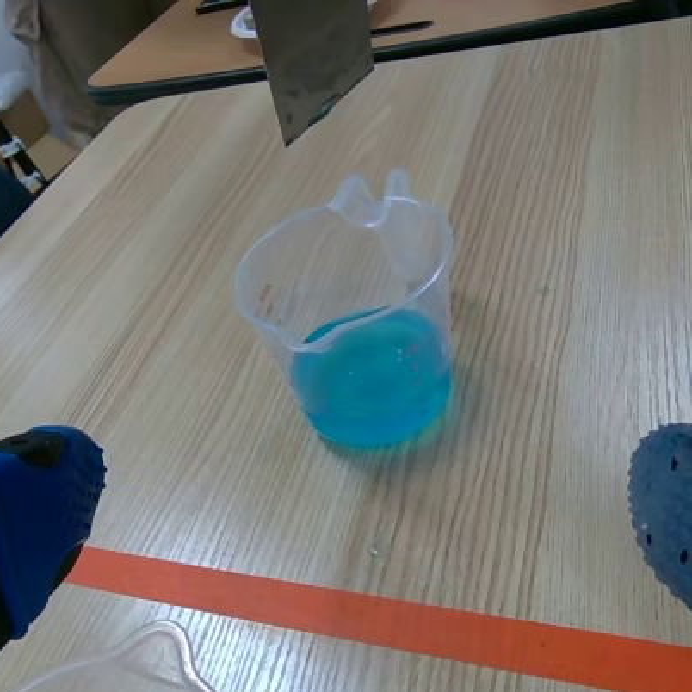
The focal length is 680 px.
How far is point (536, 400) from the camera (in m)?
0.315
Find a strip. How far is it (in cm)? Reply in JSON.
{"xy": [684, 675], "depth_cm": 22.2}
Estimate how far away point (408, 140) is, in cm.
51.0
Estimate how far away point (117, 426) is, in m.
0.384
